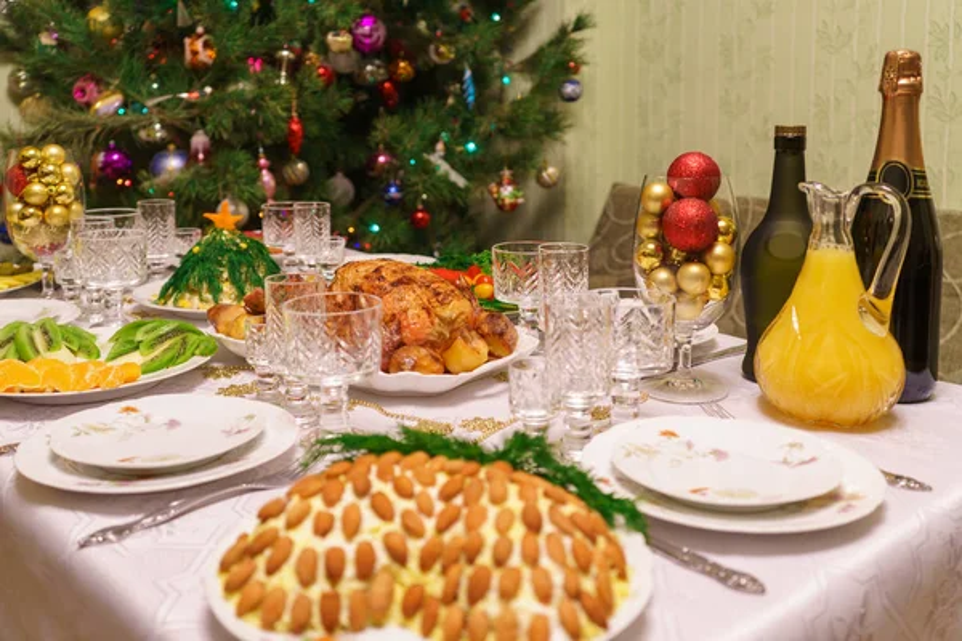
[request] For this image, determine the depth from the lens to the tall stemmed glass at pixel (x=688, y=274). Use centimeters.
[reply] 145.1 centimeters.
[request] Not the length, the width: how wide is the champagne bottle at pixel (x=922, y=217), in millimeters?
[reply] 75 millimeters.
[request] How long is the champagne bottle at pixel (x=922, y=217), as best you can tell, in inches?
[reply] 12.2 inches.
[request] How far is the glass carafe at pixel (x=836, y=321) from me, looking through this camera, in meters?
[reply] 1.332 meters.
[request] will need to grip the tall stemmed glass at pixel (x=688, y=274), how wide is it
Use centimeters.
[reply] 9.2 centimeters.
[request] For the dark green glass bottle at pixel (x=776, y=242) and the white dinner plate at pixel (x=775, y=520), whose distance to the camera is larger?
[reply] The dark green glass bottle.
